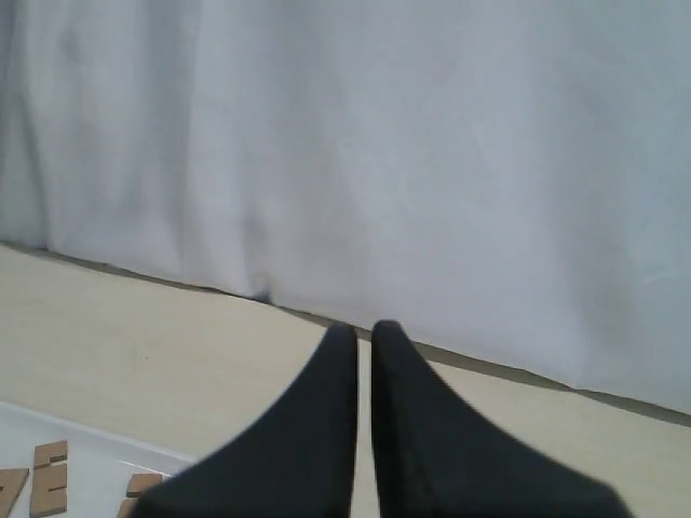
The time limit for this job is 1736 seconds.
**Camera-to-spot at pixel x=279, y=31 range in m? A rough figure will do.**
0.57 metres

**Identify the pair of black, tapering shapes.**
The gripper's fingers

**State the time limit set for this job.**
1736 seconds

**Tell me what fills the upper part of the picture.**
It is a hanging curtain of plain fabric.

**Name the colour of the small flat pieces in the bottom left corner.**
Brown

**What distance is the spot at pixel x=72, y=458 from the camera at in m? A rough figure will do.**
0.47 metres

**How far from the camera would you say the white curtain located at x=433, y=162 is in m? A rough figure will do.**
0.57 metres

